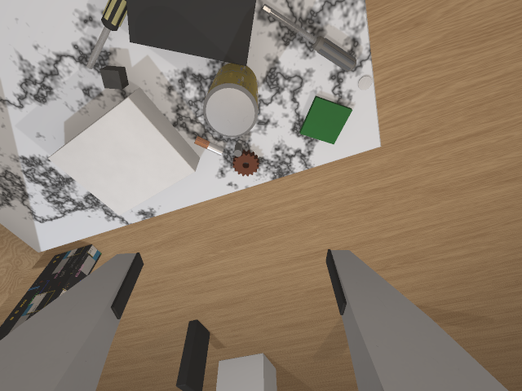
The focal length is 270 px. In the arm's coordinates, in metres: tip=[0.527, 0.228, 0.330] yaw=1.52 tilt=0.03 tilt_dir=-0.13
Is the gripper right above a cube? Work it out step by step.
Cube: pixel (114, 77)
Where the gripper would land: (250, 63)
Gap right in the picture ≈ -0.195 m
Gap up in the picture ≈ -0.012 m
Picture right, in the arm's axes = (cos(yaw), sin(yaw)) = (cos(1.52), sin(1.52)) = (0.051, 0.999)
Picture up, in the arm's axes = (-sin(yaw), cos(yaw)) = (-0.999, 0.051)
Move = gap right · picture right + gap up · picture up = -0.195 · (0.051, 0.999) + (-0.012) · (-0.999, 0.051) = (0.002, -0.195) m
Goal = tip + move = (0.527, 0.228) + (0.002, -0.195) = (0.529, 0.033) m
Distance to move = √(0.002² + (-0.195)²) = 0.195 m
Lined up (within 0.02 m)? 0.195 ≥ 0.02, so no
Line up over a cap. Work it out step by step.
Cap: pixel (238, 149)
Where the gripper would land: (250, 63)
Gap right in the picture ≈ -0.024 m
Gap up in the picture ≈ -0.129 m
Picture right, in the arm's axes = (cos(yaw), sin(yaw)) = (cos(1.52), sin(1.52)) = (0.051, 0.999)
Picture up, in the arm's axes = (-sin(yaw), cos(yaw)) = (-0.999, 0.051)
Move = gap right · picture right + gap up · picture up = -0.024 · (0.051, 0.999) + (-0.129) · (-0.999, 0.051) = (0.128, -0.031) m
Goal = tip + move = (0.527, 0.228) + (0.128, -0.031) = (0.655, 0.197) m
Distance to move = √(0.128² + (-0.031)²) = 0.132 m
Lined up to begin with (within 0.02 m)? 0.132 ≥ 0.02, so no
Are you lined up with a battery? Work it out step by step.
Battery: pixel (209, 146)
Where the gripper would land: (250, 63)
Gap right in the picture ≈ -0.076 m
Gap up in the picture ≈ -0.128 m
Picture right, in the arm's axes = (cos(yaw), sin(yaw)) = (cos(1.52), sin(1.52)) = (0.051, 0.999)
Picture up, in the arm's axes = (-sin(yaw), cos(yaw)) = (-0.999, 0.051)
Move = gap right · picture right + gap up · picture up = -0.076 · (0.051, 0.999) + (-0.128) · (-0.999, 0.051) = (0.124, -0.082) m
Goal = tip + move = (0.527, 0.228) + (0.124, -0.082) = (0.651, 0.146) m
Distance to move = √(0.124² + (-0.082)²) = 0.149 m
Lined up (within 0.02 m)? 0.149 ≥ 0.02, so no
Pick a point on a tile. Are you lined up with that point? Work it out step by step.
Tile: pixel (325, 120)
Where the gripper would land: (250, 63)
Gap right in the picture ≈ 0.120 m
Gap up in the picture ≈ -0.086 m
Picture right, in the arm's axes = (cos(yaw), sin(yaw)) = (cos(1.52), sin(1.52)) = (0.051, 0.999)
Picture up, in the arm's axes = (-sin(yaw), cos(yaw)) = (-0.999, 0.051)
Move = gap right · picture right + gap up · picture up = 0.120 · (0.051, 0.999) + (-0.086) · (-0.999, 0.051) = (0.092, 0.115) m
Goal = tip + move = (0.527, 0.228) + (0.092, 0.115) = (0.619, 0.343) m
Distance to move = √(0.092² + 0.115²) = 0.147 m
Lined up (within 0.02 m)? 0.147 ≥ 0.02, so no
